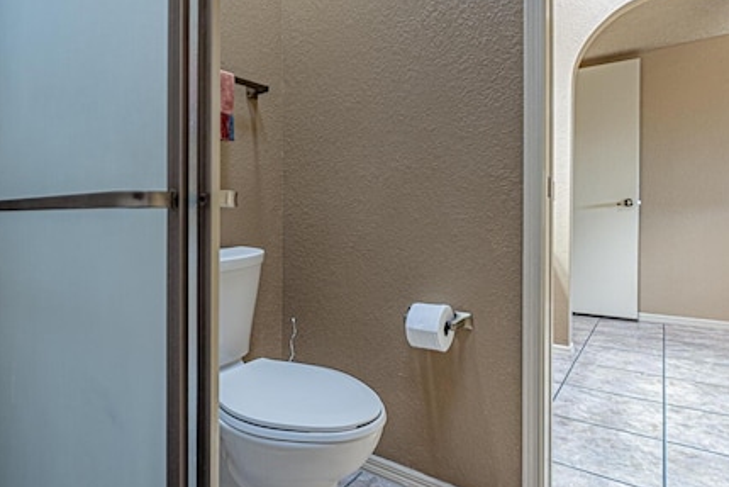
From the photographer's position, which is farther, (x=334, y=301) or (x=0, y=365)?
(x=334, y=301)

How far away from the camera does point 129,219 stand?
2.04 feet

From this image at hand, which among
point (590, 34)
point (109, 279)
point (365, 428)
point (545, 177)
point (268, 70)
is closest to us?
point (109, 279)

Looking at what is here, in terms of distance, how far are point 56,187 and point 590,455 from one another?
194cm

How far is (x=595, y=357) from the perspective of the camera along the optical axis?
3055 mm

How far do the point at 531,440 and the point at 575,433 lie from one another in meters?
0.80

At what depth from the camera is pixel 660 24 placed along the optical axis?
349 centimetres

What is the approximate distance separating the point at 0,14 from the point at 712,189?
447cm

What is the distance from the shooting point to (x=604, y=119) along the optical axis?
3.93 meters

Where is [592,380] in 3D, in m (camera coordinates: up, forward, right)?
(-0.70, 2.64, 1.16)

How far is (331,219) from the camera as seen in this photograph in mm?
1701

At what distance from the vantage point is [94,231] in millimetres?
676

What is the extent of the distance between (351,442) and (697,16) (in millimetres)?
3839

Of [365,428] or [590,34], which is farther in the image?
[590,34]

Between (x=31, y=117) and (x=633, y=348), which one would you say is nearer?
(x=31, y=117)

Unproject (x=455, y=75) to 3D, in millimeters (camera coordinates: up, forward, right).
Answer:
(512, 1419, 267)

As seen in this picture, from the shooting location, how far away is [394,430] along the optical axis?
5.40 ft

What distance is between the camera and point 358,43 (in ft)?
5.22

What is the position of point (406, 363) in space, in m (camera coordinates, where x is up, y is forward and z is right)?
(-0.39, 1.60, 0.13)

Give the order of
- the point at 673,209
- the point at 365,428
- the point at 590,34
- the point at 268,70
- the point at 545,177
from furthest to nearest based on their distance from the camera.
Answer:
the point at 673,209 → the point at 590,34 → the point at 268,70 → the point at 545,177 → the point at 365,428

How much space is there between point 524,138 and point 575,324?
3000 millimetres

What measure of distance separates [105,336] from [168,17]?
47 centimetres

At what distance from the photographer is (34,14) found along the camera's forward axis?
2.61ft
